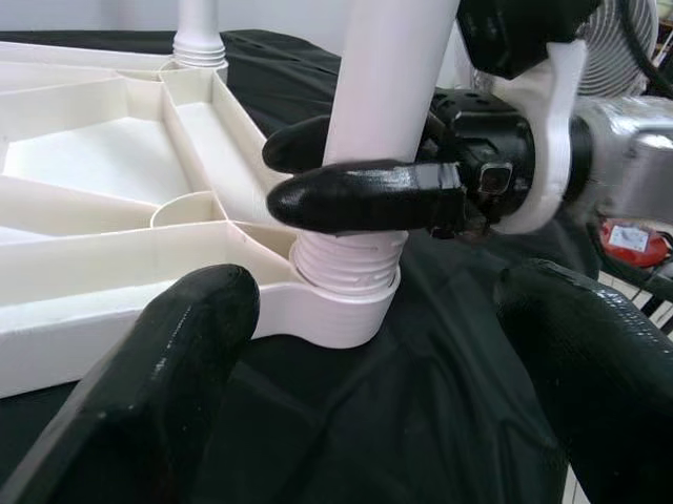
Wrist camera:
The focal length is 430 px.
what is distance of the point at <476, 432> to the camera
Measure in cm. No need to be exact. 18
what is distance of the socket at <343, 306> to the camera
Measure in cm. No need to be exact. 19
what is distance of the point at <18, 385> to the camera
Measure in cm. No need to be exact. 15
